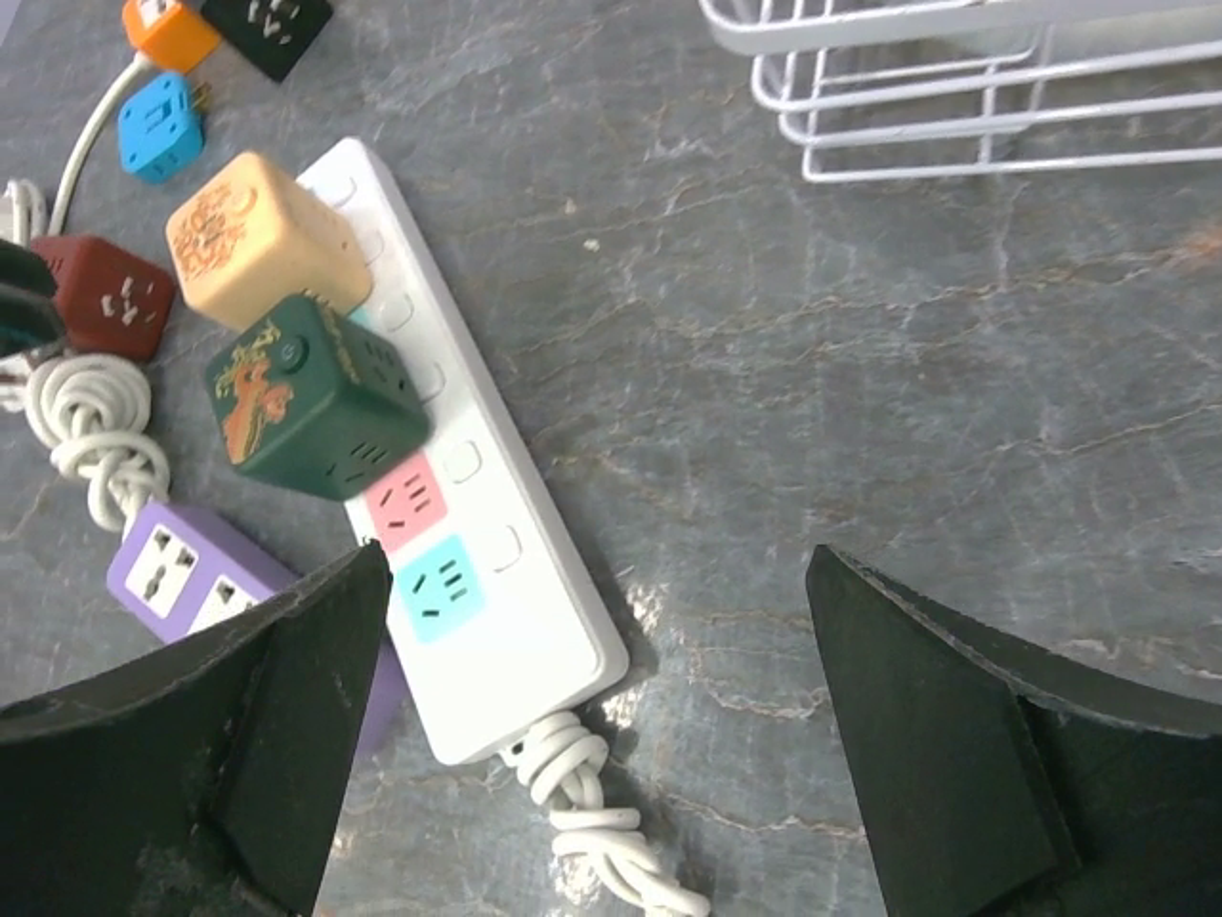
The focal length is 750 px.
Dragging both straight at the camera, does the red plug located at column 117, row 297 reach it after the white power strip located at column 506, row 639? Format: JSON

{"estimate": "yes"}

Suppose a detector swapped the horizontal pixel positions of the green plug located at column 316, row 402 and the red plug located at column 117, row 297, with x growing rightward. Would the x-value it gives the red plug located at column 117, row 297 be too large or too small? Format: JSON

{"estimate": "too large"}

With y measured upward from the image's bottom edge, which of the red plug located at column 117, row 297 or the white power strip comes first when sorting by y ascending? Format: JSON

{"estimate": "the white power strip"}

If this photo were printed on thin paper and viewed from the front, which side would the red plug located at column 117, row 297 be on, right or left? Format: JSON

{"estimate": "left"}

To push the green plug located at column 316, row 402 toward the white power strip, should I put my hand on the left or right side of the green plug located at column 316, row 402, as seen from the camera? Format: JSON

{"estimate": "left"}

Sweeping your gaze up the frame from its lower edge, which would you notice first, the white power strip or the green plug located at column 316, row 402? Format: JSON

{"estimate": "the white power strip"}

